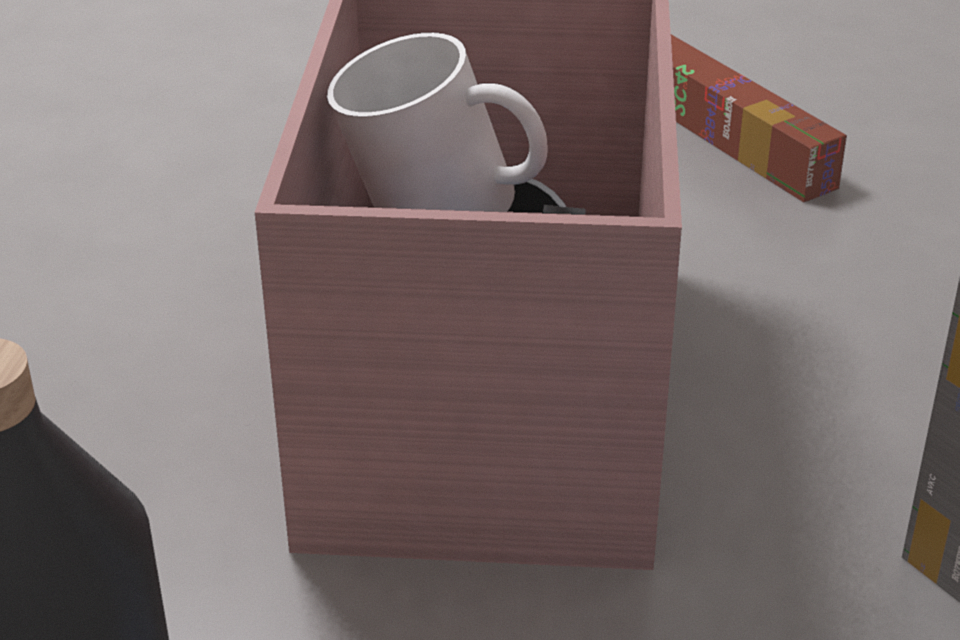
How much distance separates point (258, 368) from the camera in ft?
3.33

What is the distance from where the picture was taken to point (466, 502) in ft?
2.78

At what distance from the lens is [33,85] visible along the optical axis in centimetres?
133.1

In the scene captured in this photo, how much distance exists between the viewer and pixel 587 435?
81.4 centimetres

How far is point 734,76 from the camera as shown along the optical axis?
1.24 metres

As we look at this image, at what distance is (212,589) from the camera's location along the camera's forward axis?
0.85 m

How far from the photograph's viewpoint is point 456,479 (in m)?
0.84

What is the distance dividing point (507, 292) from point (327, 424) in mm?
127

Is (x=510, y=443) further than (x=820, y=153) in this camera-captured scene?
No

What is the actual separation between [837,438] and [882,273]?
0.615 feet

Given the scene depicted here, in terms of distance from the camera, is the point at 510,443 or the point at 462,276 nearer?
the point at 462,276

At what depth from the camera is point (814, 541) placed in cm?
88.3

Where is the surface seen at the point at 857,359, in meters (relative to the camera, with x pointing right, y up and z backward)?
(0.241, -0.025, -1.019)

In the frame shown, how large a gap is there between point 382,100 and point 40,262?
33.1 cm

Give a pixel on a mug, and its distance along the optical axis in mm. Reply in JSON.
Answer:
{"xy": [431, 130], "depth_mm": 849}

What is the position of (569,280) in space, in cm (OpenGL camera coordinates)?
(4.3, 1.9, -75.9)

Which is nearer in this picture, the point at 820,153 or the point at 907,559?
the point at 907,559
